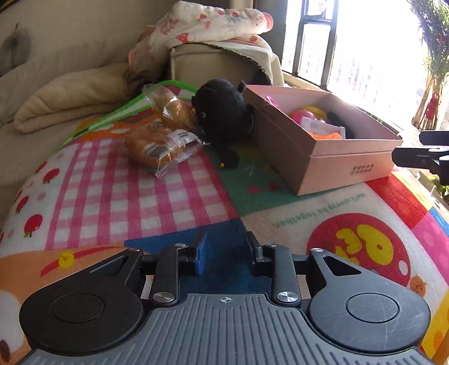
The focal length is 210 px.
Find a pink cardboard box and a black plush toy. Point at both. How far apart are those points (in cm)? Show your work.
Pink cardboard box: pixel (311, 165), depth: about 19.3 cm
Black plush toy: pixel (223, 114), depth: about 25.3 cm
Difference across the image: about 11.0 cm
Depth difference = 25.3 - 19.3 = 6.0 cm
Distance = sqrt(difference across the image^2 + depth difference^2) = sqrt(11.0^2 + 6.0^2) = 12.5 cm
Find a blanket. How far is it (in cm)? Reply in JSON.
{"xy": [87, 203], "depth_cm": 18.6}
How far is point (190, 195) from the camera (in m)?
0.212
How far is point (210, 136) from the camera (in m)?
0.269
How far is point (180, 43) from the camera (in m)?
0.399
